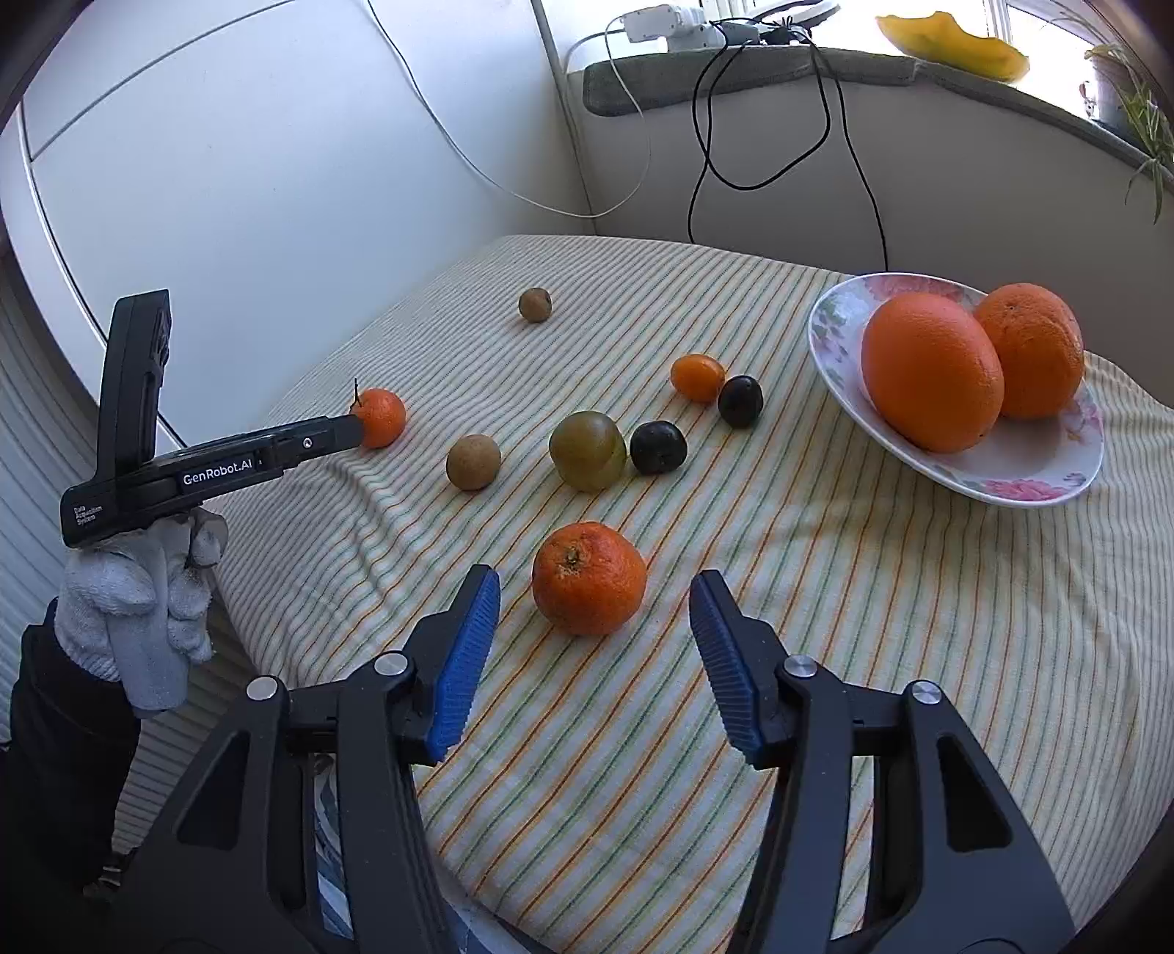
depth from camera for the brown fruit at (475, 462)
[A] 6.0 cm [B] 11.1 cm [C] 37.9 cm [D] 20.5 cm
[D]
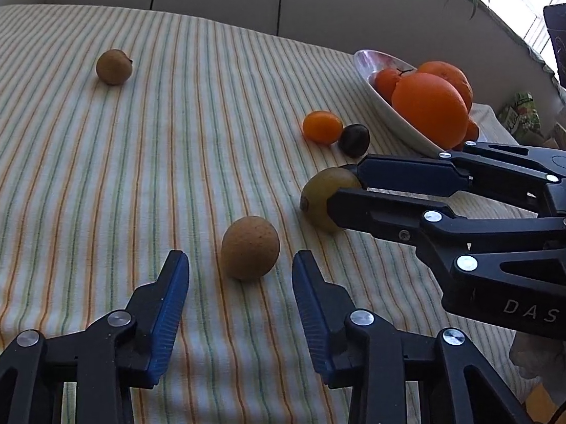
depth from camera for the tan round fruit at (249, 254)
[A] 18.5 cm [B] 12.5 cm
[B]
